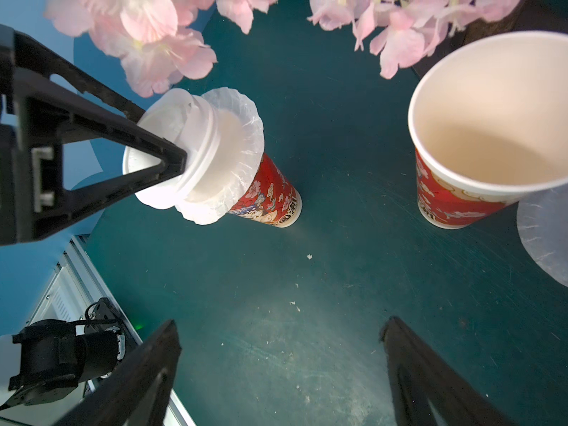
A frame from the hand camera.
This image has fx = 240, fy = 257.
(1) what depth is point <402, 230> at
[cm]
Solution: 29.1 cm
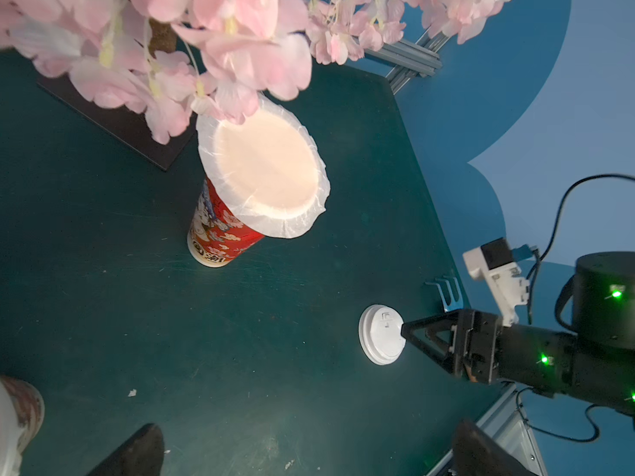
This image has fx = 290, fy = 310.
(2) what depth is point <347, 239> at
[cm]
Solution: 47.5 cm
